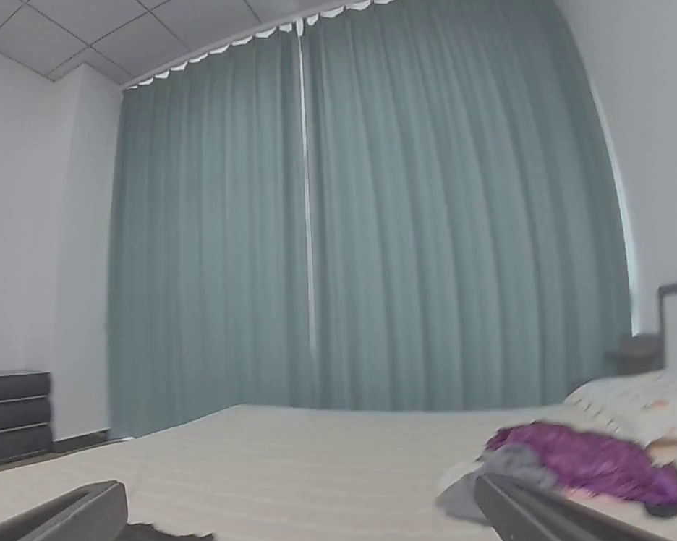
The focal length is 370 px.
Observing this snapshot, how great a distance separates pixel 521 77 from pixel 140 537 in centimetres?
252.8

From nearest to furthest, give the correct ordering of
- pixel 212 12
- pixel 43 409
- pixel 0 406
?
1. pixel 0 406
2. pixel 43 409
3. pixel 212 12

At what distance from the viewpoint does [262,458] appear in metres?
0.957

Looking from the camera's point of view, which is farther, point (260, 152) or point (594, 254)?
point (260, 152)

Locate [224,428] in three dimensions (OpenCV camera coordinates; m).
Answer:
(-0.429, 0.605, 1.318)

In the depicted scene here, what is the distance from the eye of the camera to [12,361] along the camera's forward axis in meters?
1.961

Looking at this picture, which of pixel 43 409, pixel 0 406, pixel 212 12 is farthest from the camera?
pixel 212 12

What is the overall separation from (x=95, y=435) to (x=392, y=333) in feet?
7.193

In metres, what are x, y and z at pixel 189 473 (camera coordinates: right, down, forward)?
(-0.367, 0.511, 0.816)

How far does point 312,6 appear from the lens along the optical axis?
2.319 metres

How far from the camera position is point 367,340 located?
197.0 centimetres

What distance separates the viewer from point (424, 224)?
1.974 meters

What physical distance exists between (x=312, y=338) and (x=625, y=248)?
5.665 ft

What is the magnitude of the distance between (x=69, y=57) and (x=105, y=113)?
1.812 ft

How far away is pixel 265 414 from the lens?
159.7 cm

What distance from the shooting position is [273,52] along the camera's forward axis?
7.959ft

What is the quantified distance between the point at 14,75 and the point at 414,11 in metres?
2.976

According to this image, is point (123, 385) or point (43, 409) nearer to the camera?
point (43, 409)

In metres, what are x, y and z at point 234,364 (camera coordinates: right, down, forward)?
(-0.617, 0.565, 2.148)

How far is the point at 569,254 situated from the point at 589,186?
0.384m

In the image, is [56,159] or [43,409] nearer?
[43,409]

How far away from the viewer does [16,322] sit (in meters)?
2.040

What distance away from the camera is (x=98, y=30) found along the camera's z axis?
2102 millimetres
